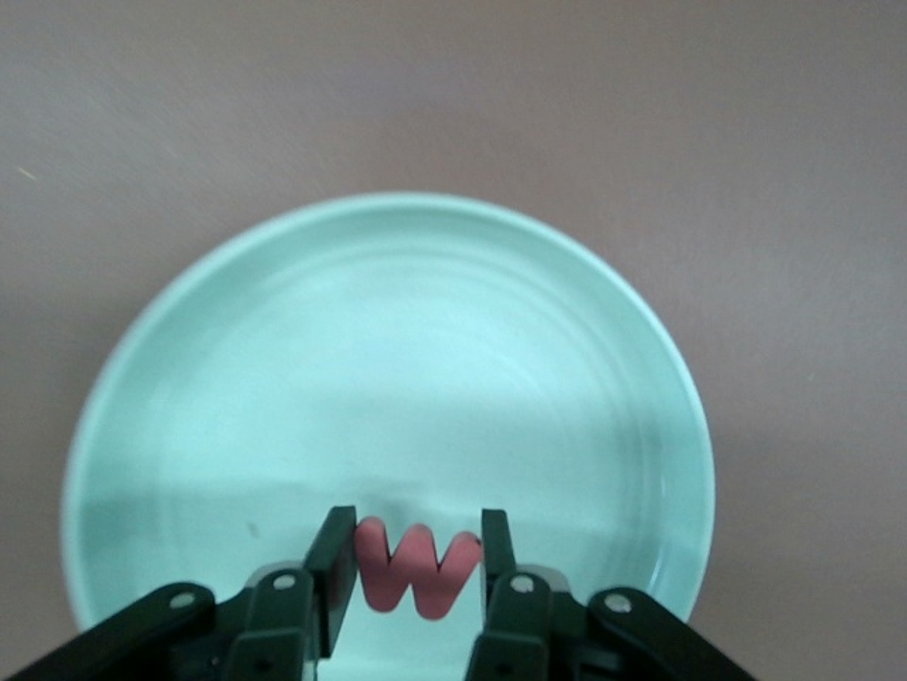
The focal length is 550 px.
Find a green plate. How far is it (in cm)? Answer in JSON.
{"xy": [414, 358], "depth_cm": 18.6}
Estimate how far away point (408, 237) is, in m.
0.17
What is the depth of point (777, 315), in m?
0.21
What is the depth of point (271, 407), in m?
0.18
